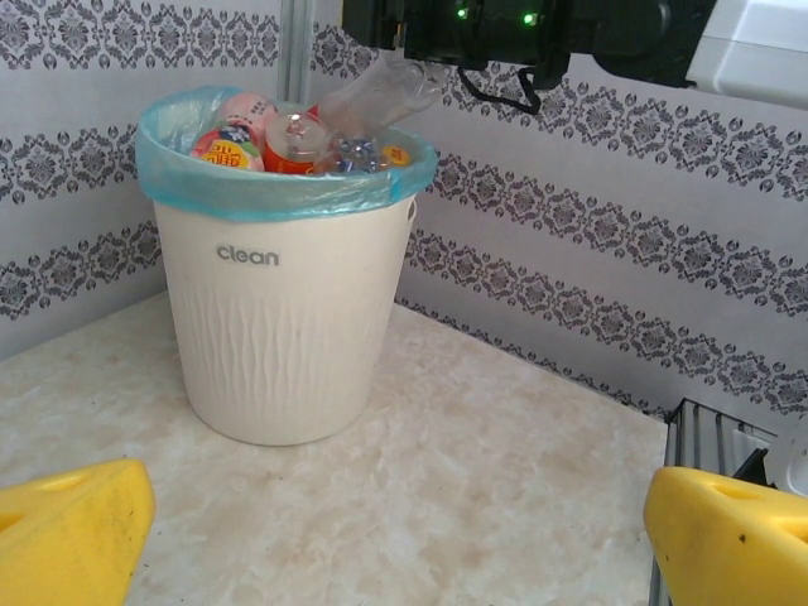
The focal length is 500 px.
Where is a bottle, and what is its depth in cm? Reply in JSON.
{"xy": [397, 87], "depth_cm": 42.3}
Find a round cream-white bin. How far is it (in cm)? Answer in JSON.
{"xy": [282, 270], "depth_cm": 40.7}
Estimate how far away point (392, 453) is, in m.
0.543
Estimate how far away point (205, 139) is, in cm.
43.3
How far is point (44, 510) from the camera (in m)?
0.070
